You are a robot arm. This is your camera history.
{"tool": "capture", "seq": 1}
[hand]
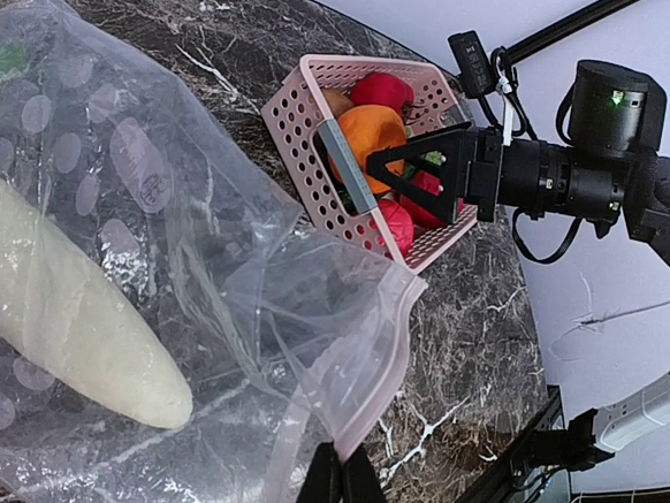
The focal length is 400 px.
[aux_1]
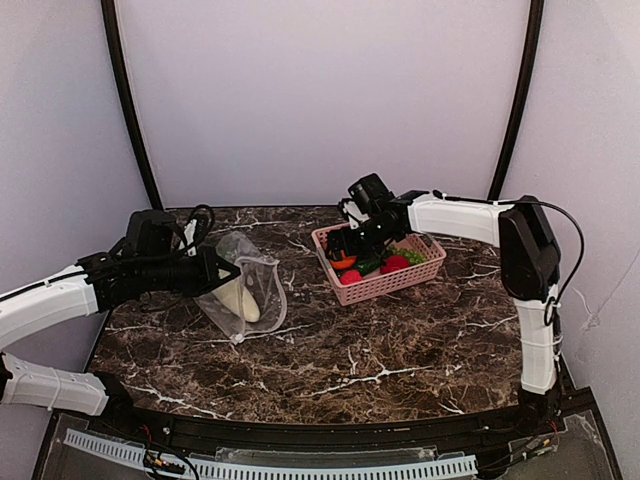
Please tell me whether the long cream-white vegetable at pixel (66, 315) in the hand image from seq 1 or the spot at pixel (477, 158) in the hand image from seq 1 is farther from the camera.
The spot at pixel (477, 158) in the hand image from seq 1.
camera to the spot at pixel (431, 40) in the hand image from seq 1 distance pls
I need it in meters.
About 0.694 metres.
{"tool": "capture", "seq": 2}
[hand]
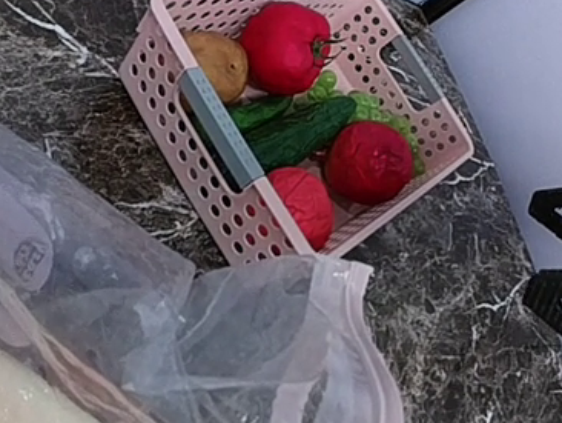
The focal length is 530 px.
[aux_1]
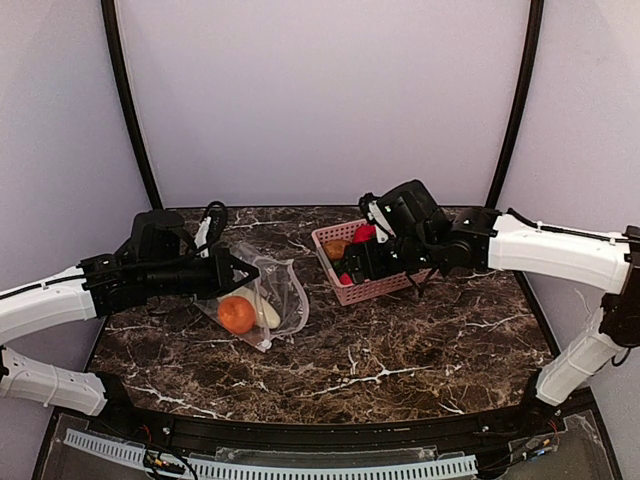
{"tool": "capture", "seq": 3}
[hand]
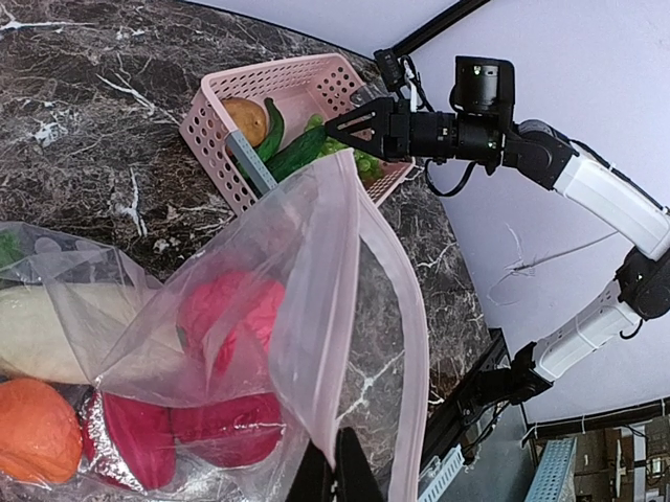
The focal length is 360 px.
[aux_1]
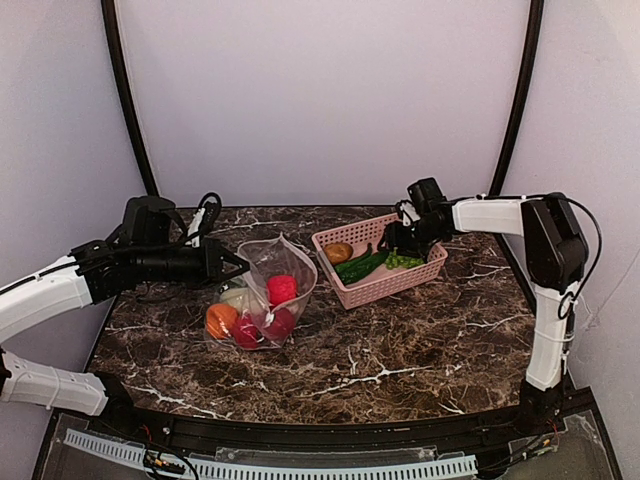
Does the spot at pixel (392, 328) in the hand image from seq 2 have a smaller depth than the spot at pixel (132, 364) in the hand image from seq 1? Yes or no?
No.
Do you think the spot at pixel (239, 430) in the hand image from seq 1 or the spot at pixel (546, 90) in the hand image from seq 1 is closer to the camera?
The spot at pixel (239, 430) in the hand image from seq 1.
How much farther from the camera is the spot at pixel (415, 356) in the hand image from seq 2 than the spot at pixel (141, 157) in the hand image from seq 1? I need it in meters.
0.165 metres.
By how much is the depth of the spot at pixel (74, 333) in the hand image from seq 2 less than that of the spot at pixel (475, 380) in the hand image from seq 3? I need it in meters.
0.328 metres.
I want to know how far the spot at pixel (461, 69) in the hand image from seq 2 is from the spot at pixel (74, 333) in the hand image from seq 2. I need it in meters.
About 0.775 metres.
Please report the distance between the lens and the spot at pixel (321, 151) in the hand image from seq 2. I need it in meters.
About 0.453 metres.
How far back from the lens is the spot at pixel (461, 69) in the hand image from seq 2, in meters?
About 0.844 metres.
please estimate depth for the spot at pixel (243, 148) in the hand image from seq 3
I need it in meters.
About 0.298 metres.
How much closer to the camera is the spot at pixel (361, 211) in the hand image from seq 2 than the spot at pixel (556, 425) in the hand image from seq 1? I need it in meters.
0.208 metres.
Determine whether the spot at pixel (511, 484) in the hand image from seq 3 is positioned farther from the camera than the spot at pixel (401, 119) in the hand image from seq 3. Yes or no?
Yes.
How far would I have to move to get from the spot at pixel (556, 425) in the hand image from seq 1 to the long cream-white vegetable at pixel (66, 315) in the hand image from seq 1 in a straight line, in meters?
About 0.833 metres.
